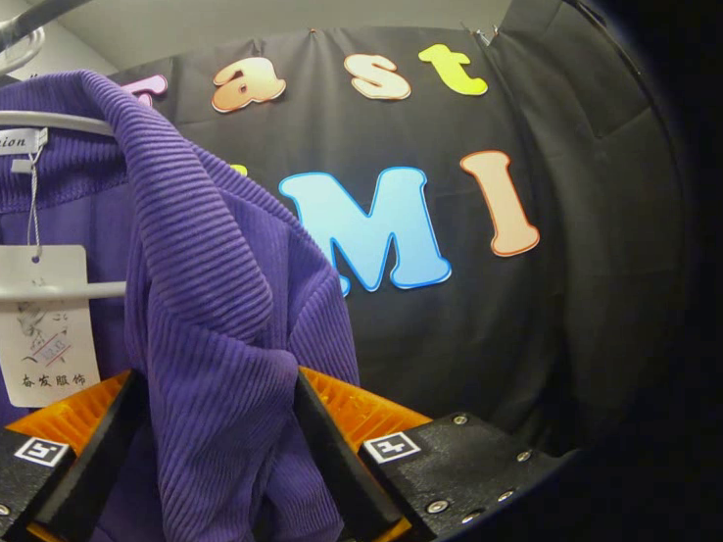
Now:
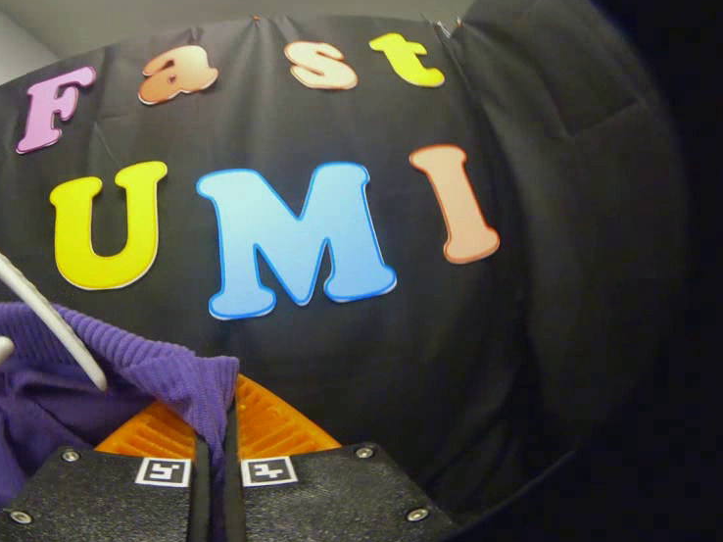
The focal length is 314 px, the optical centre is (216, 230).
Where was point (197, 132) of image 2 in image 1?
[271, 138]
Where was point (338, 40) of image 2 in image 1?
[389, 52]
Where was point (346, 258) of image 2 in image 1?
[409, 251]
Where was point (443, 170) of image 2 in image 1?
[489, 173]
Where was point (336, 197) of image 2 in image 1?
[399, 197]
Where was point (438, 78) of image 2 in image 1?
[482, 87]
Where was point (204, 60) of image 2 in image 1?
[271, 71]
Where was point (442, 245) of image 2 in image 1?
[490, 240]
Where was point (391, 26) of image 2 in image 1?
[435, 37]
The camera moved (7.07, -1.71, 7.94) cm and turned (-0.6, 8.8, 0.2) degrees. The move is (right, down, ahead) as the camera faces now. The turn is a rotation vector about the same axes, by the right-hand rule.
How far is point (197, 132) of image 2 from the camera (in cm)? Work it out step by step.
In image 1: (271, 138)
Lens distortion: too large to triangulate
Estimated depth ~ 68.0 cm
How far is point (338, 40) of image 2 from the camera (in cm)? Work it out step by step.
In image 1: (389, 52)
Lens distortion: too large to triangulate
Estimated depth ~ 71.4 cm
